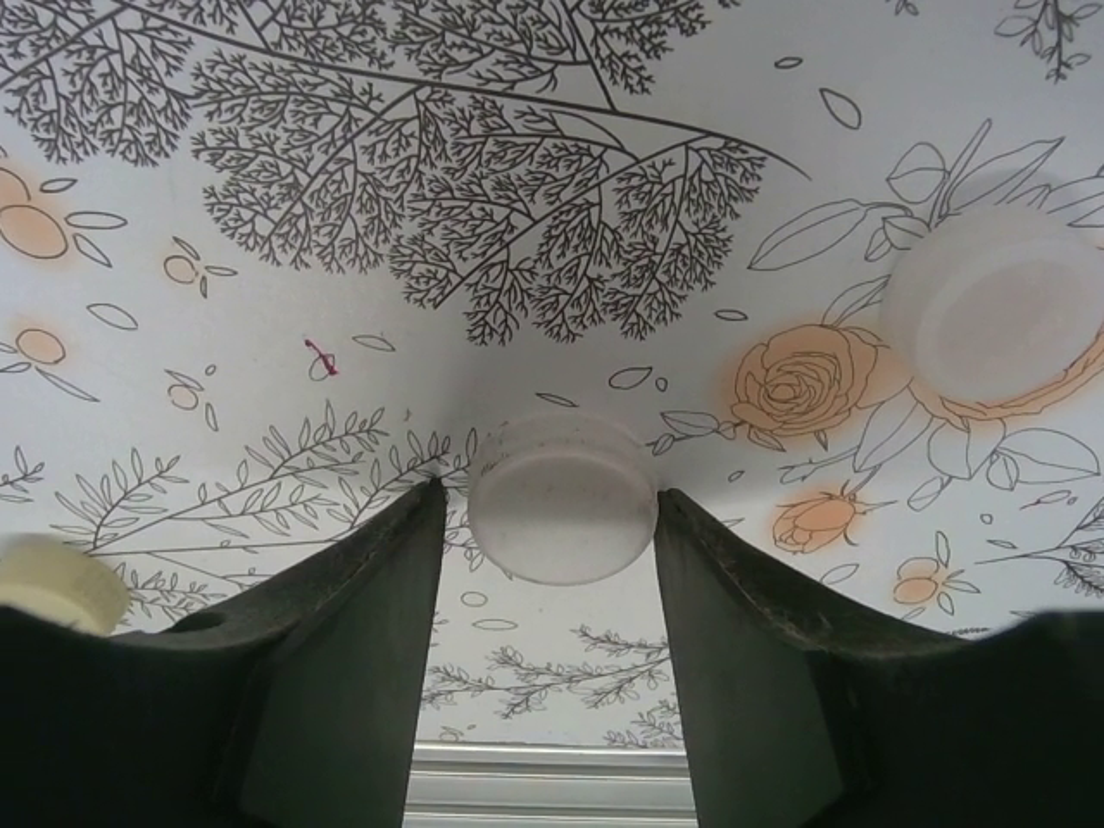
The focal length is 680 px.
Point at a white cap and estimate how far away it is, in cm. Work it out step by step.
Location: (561, 497)
Opposite edges: (468, 500), (656, 500)
Apparent size = 656 - 468 = 188 px
Real size ≈ 3.8 cm
Distance from the camera = focal length * real size / apparent size = 680 * 3.8 / 188 = 13.7 cm
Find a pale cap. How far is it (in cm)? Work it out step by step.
Location: (1009, 311)
Opposite edges: (915, 247), (1072, 362)
Apparent size = sqrt((1072 - 915)^2 + (362 - 247)^2) = 195 px
Real size ≈ 3.3 cm
Distance from the camera = focal length * real size / apparent size = 680 * 3.3 / 195 = 11.5 cm
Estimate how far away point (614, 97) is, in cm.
10.3
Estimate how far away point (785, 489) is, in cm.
14.9
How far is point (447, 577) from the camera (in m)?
0.166
